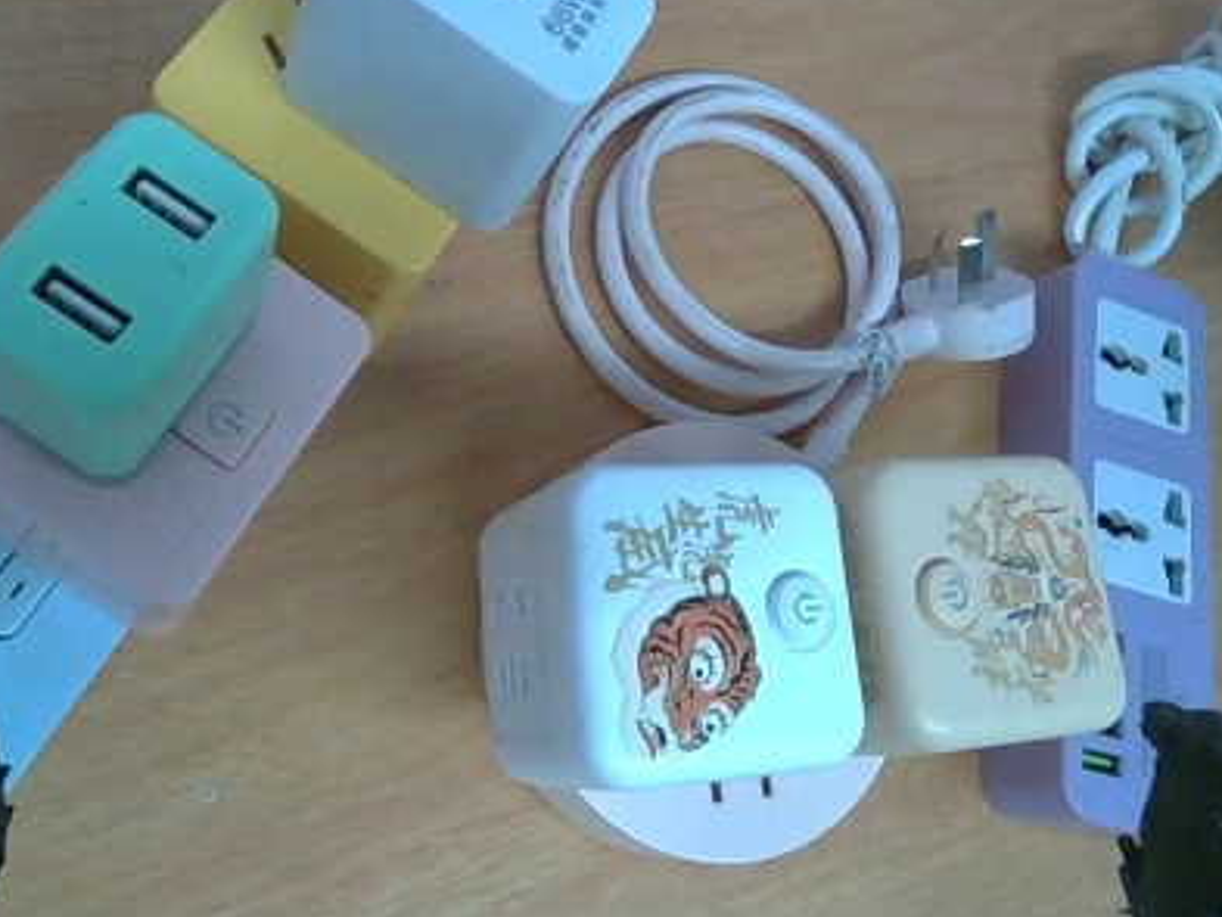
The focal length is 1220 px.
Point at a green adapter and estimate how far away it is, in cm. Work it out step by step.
Location: (101, 315)
Endpoints: (16, 425), (223, 156)
Size in the image = √((223 - 16)² + (425 - 156)²) = 339 px
Physical size ≈ 4.7 cm
Depth = focal length · physical size / size in the image = 1220 · 4.7 / 339 = 16.9 cm
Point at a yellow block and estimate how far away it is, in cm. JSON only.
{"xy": [356, 231], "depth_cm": 21.8}
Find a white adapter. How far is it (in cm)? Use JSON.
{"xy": [467, 26], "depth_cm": 18.0}
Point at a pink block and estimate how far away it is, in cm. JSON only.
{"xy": [141, 542], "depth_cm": 18.9}
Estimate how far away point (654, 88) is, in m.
0.349
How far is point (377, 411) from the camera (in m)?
0.299
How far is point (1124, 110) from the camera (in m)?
0.391
